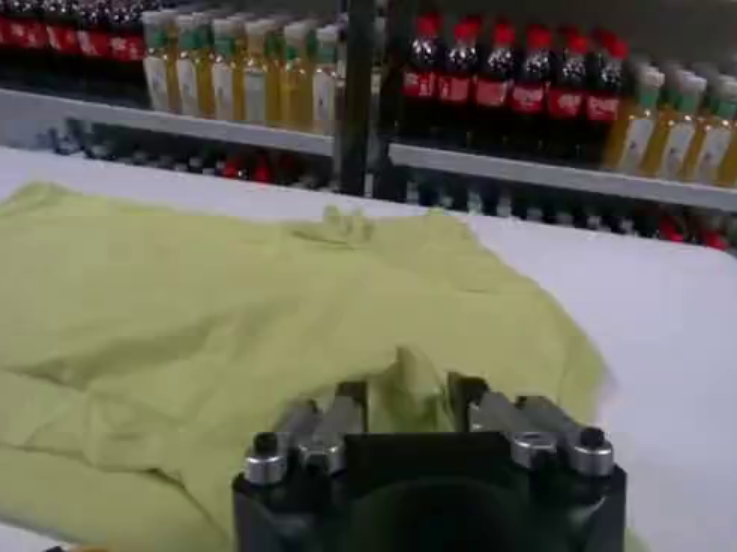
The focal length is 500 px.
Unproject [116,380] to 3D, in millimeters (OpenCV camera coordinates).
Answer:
(-142, 59, 288)

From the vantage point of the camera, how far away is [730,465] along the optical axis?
0.841ft

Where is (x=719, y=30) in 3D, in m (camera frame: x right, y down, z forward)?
(0.802, -0.561, 1.085)

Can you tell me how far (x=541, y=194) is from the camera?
3.841 ft

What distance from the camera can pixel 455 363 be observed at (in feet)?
1.04

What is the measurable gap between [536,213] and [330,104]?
0.53 m

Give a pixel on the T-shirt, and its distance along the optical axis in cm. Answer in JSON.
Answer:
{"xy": [183, 302], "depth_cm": 35.3}

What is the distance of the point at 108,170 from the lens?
1.857 ft

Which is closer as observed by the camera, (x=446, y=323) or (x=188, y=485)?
(x=188, y=485)

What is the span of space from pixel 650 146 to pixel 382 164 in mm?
523

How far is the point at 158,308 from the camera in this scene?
1.132 feet

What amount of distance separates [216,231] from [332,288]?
5.27 inches

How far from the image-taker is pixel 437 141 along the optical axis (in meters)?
1.01

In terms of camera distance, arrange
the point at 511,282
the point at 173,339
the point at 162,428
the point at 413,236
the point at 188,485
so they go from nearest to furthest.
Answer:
the point at 188,485
the point at 162,428
the point at 173,339
the point at 511,282
the point at 413,236

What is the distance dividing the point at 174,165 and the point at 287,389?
1.12 m

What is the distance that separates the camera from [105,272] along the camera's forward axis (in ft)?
1.25

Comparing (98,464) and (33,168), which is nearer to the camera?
(98,464)

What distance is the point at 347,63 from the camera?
0.88 meters
